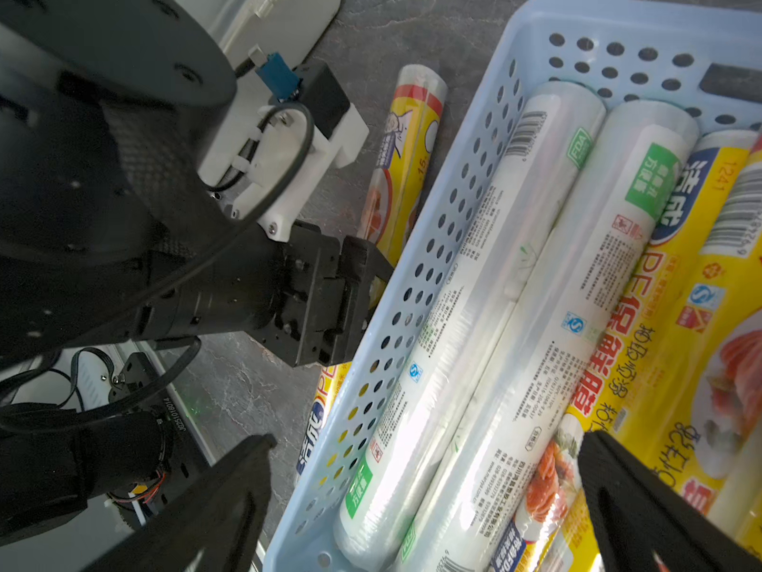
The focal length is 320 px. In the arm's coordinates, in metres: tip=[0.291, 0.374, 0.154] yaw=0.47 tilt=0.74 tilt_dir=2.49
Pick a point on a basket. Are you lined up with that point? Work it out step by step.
Basket: at (650, 50)
Spot straight below the gripper: (486, 405)
Offset right in the picture ≈ 0.090 m
Offset up in the picture ≈ 0.164 m
Picture right, in the arm's axes = (cos(yaw), sin(yaw)) = (cos(0.47), sin(0.47)) = (0.892, 0.453)
Picture up, in the arm's axes = (-sin(yaw), cos(yaw)) = (-0.453, 0.892)
Move = offset right * picture right + offset up * picture up = 0.090 * (0.892, 0.453) + 0.164 * (-0.453, 0.892) = (0.006, 0.187) m
New position = tip + move = (0.291, 0.374) + (0.006, 0.187) = (0.297, 0.561) m
Length of the move = sqrt(0.006^2 + 0.187^2) = 0.187 m
Lined up (within 0.02 m)? 0.187 >= 0.02, so no
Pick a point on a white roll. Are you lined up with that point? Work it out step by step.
White roll: at (561, 120)
Spot straight below the gripper: (486, 405)
Offset right in the picture ≈ 0.049 m
Offset up in the picture ≈ 0.152 m
Picture right, in the arm's axes = (cos(yaw), sin(yaw)) = (cos(0.47), sin(0.47)) = (0.892, 0.453)
Picture up, in the arm's axes = (-sin(yaw), cos(yaw)) = (-0.453, 0.892)
Move = offset right * picture right + offset up * picture up = 0.049 * (0.892, 0.453) + 0.152 * (-0.453, 0.892) = (-0.025, 0.158) m
New position = tip + move = (0.291, 0.374) + (-0.025, 0.158) = (0.266, 0.532) m
Length of the move = sqrt((-0.025)^2 + 0.158^2) = 0.160 m
Lined up (within 0.02 m)? 0.160 >= 0.02, so no
